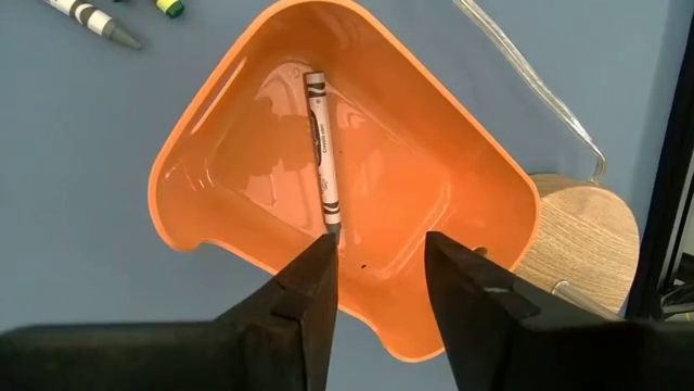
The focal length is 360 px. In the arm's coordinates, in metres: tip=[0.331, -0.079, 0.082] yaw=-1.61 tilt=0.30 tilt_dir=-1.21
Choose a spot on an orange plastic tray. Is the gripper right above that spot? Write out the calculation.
Orange plastic tray: pixel (217, 141)
Spot straight below the gripper: (325, 195)
Offset right in the image ≈ -0.051 m
Offset up in the image ≈ 0.029 m
Image right, in the arm's axes = (cos(yaw), sin(yaw)) = (cos(-1.61), sin(-1.61)) = (-0.039, -0.999)
Image up, in the arm's axes = (-sin(yaw), cos(yaw)) = (0.999, -0.039)
Move = offset right · image right + offset up · image up = -0.051 · (-0.039, -0.999) + 0.029 · (0.999, -0.039) = (0.031, 0.050) m
New position = tip + move = (0.331, -0.079) + (0.031, 0.050) = (0.362, -0.029) m
Length of the move = √(0.031² + 0.050²) = 0.059 m
Lined up (within 0.02 m)? 0.059 ≥ 0.02, so no
